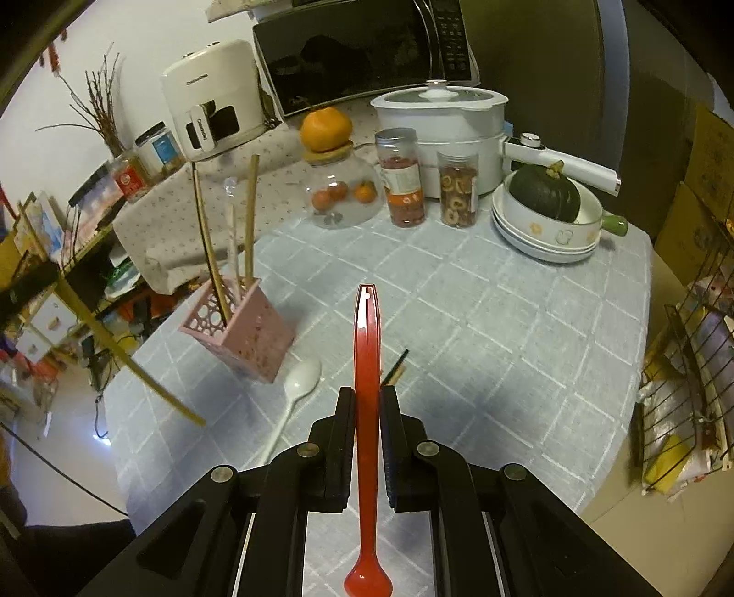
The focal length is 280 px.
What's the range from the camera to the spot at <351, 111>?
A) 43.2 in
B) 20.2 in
B
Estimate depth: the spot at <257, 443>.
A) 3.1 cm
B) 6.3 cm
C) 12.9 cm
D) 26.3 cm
D
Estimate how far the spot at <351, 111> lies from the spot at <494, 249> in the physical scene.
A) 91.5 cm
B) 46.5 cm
B
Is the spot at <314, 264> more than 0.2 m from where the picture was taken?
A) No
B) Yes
B
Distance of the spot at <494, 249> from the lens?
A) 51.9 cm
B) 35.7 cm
B
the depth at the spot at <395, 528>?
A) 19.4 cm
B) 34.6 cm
A
